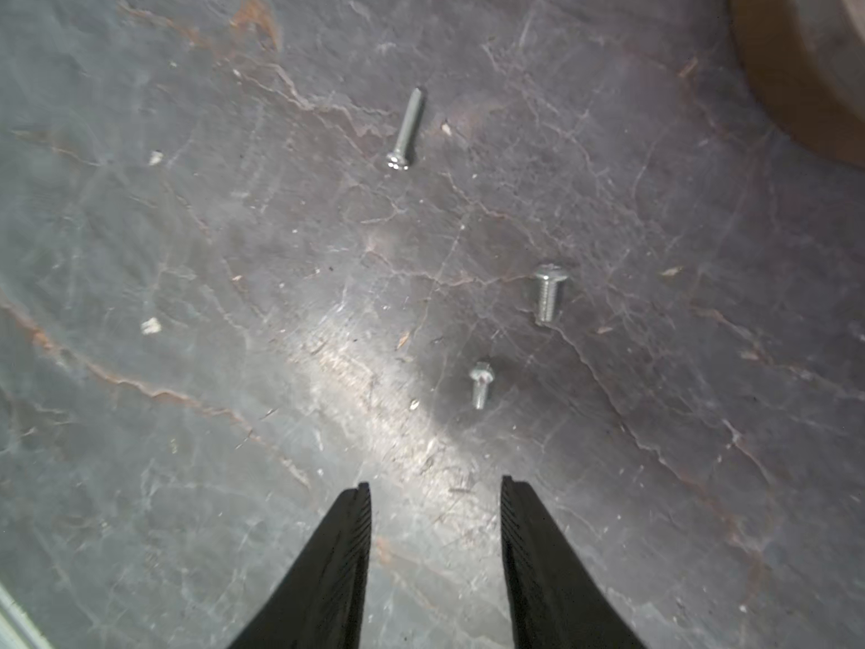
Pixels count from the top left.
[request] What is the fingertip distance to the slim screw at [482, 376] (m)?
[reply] About 0.043 m from the slim screw at [482, 376].
